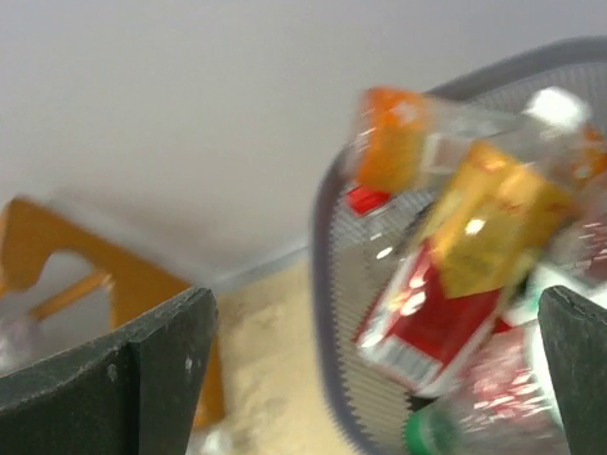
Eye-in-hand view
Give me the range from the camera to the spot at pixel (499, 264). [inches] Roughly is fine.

about 11 in

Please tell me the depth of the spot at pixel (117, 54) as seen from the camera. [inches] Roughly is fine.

about 20 in

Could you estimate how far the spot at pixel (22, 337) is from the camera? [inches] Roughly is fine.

about 28 in

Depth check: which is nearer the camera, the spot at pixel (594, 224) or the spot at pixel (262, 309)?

the spot at pixel (594, 224)

